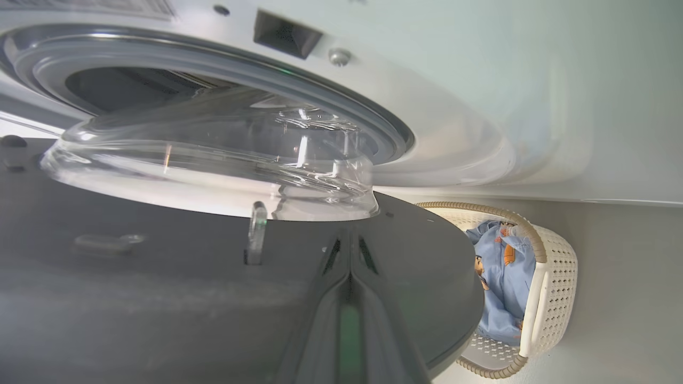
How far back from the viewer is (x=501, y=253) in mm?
391

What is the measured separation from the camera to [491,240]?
1.387 ft

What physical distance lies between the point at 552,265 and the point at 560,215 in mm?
144

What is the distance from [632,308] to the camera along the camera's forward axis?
0.312 meters

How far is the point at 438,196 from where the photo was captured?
0.499m

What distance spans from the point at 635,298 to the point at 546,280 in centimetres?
14.3

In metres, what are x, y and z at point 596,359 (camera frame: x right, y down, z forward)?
(0.344, 0.227, 0.336)

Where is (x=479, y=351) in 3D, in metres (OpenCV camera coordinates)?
(0.202, 0.236, 0.382)

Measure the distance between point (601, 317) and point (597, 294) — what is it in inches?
1.17

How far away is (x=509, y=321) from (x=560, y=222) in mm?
176

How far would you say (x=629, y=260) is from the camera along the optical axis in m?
0.321

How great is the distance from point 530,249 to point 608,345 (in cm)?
16.5

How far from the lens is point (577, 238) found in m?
0.376

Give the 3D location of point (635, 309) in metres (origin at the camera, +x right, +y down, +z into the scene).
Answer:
(0.366, 0.147, 0.309)

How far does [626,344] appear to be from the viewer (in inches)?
12.24

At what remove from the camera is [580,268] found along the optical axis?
1.204 feet

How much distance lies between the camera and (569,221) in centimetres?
38.7

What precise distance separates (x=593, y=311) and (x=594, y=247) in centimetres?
8.8
